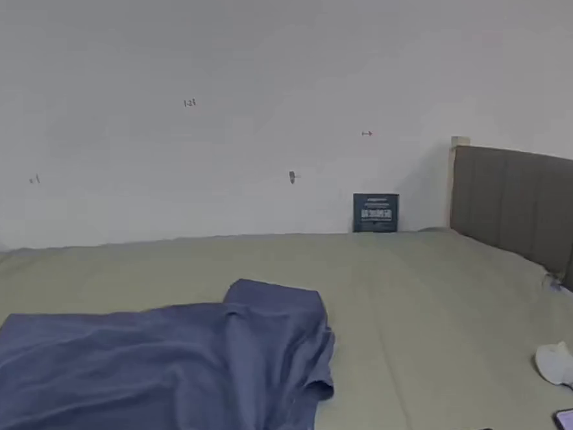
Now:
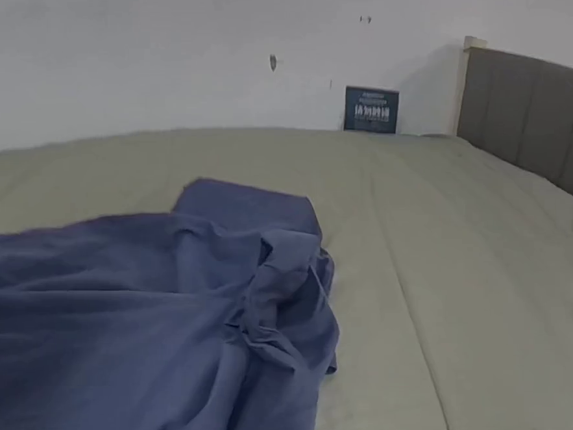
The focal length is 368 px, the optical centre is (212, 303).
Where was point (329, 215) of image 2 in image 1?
[334, 303]
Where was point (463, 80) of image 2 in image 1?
[451, 176]
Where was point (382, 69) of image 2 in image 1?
[382, 175]
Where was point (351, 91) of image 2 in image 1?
[358, 197]
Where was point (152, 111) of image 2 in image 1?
[192, 220]
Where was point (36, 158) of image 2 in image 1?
[97, 256]
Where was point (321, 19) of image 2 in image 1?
[329, 137]
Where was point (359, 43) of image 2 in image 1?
[362, 155]
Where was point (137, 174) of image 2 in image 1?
[188, 275]
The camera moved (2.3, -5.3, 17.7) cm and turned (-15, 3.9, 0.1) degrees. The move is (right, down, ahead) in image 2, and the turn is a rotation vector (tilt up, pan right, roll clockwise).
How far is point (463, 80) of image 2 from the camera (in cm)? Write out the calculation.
Same point in image 1: (451, 176)
Lens distortion: too large to triangulate
Depth by eye ≈ 80.7 cm
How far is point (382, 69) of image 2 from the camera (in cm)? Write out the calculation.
Same point in image 1: (382, 175)
Lens distortion: too large to triangulate
Depth by eye ≈ 88.5 cm
